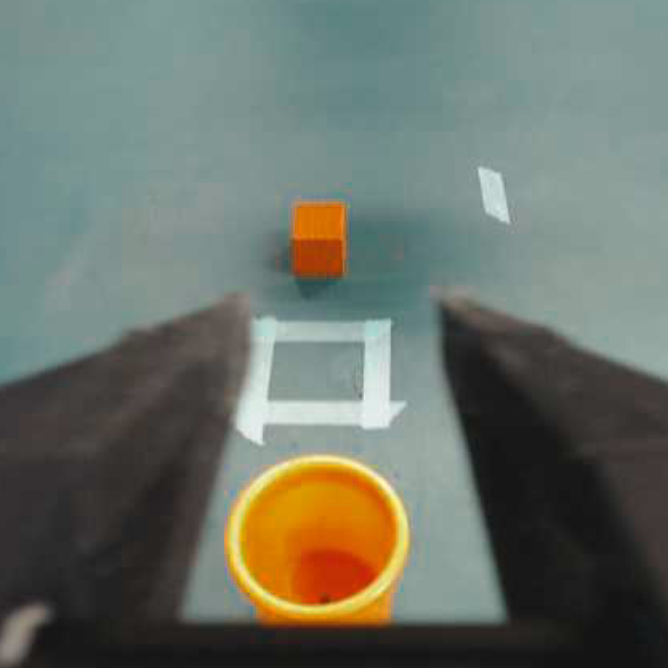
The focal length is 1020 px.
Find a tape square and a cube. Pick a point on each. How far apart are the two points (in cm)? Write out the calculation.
Tape square: pixel (316, 377), depth ≈ 44.9 cm
Cube: pixel (319, 237), depth ≈ 47.4 cm
Difference in the image plane ≈ 6.2 cm
Depth difference = 47.4 − 44.9 = 2.5 cm
Distance = √(difference in the image plane² + depth difference²) = √(6.2² + 2.5²) = 6.7 cm
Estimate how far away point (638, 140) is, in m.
0.56
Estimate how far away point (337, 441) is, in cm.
42.7
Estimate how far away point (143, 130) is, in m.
0.58
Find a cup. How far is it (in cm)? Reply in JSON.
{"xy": [316, 561], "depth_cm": 37.8}
